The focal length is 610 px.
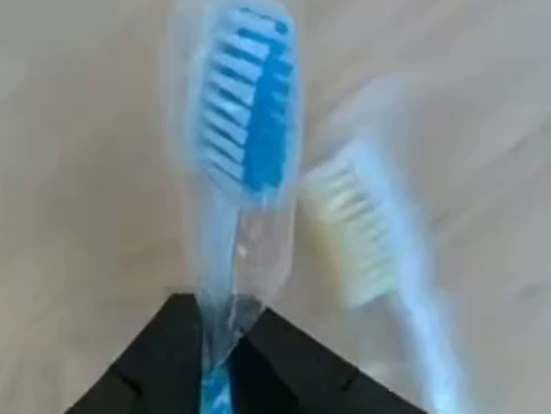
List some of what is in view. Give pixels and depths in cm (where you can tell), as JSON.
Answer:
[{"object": "clear wrapper", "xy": [236, 110]}, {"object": "white-bristled brush", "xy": [356, 222], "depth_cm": 13.4}]

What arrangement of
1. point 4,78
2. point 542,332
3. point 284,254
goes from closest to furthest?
point 4,78 < point 284,254 < point 542,332

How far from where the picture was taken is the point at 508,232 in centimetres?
14.4

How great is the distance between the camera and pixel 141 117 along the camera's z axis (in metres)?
0.119

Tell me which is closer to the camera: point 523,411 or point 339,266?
point 339,266

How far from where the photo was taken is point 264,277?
0.421 ft

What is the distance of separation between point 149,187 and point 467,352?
83mm

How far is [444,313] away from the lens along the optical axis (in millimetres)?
145

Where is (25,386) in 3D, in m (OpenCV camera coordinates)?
(-0.055, 0.040, 0.128)

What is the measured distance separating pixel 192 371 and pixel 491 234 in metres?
0.090

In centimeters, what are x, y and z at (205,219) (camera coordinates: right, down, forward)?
(-1.5, 0.2, 12.4)

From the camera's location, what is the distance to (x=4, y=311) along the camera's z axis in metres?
0.122

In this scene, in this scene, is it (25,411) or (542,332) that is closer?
(25,411)

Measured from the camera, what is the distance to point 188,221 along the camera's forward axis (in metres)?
0.127

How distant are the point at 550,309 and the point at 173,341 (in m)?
0.102

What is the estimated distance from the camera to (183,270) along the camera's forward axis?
0.129 metres

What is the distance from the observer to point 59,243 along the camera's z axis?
0.398 ft

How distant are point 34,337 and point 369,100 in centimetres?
8.6
